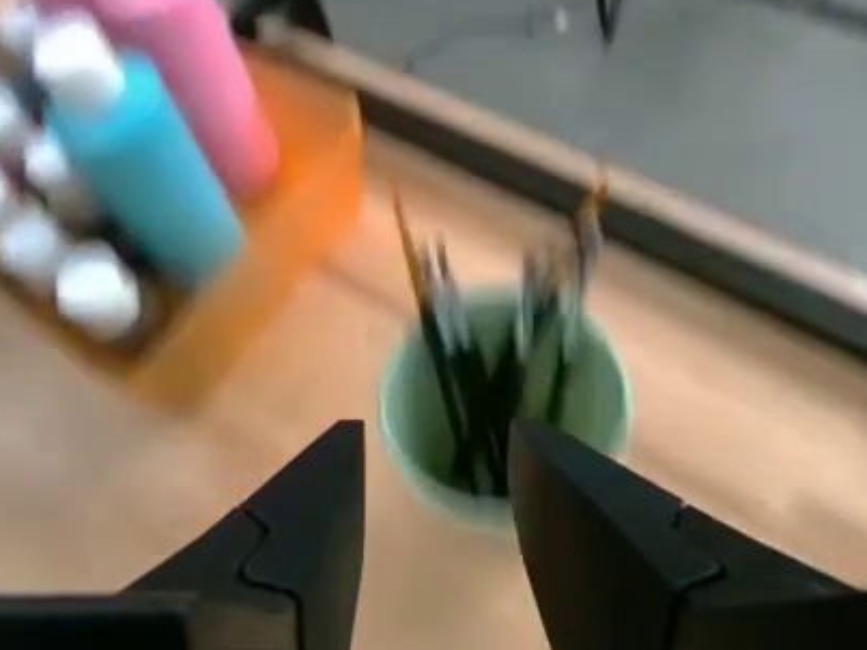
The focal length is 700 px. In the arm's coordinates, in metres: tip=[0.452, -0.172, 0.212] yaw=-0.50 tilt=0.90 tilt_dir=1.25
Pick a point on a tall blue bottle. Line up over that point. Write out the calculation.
Tall blue bottle: at (117, 125)
Going straight down, the gripper lands at: (518, 617)
Gap right in the picture: about -0.131 m
Gap up in the picture: about 0.162 m
Picture right, in the arm's axes = (cos(yaw), sin(yaw)) = (cos(-0.50), sin(-0.50)) = (0.878, -0.479)
Picture up, in the arm's axes = (-sin(yaw), cos(yaw)) = (0.479, 0.878)
Move = gap right * picture right + gap up * picture up = -0.131 * (0.878, -0.479) + 0.162 * (0.479, 0.878) = (-0.037, 0.205) m
Target = tip + move = (0.452, -0.172) + (-0.037, 0.205) = (0.415, 0.033) m
Length of the move = sqrt((-0.037)^2 + 0.205^2) = 0.208 m
Lined up before the move (within 0.02 m)? 0.208 >= 0.02, so no
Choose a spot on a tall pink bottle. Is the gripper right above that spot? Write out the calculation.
Tall pink bottle: at (160, 11)
Going straight down, the gripper lands at: (518, 617)
Gap right in the picture: about -0.127 m
Gap up in the picture: about 0.234 m
Picture right, in the arm's axes = (cos(yaw), sin(yaw)) = (cos(-0.50), sin(-0.50)) = (0.878, -0.479)
Picture up, in the arm's axes = (-sin(yaw), cos(yaw)) = (0.479, 0.878)
Move = gap right * picture right + gap up * picture up = -0.127 * (0.878, -0.479) + 0.234 * (0.479, 0.878) = (0.001, 0.266) m
Target = tip + move = (0.452, -0.172) + (0.001, 0.266) = (0.453, 0.094) m
Length of the move = sqrt(0.001^2 + 0.266^2) = 0.266 m
Lined up (within 0.02 m)? 0.266 >= 0.02, so no
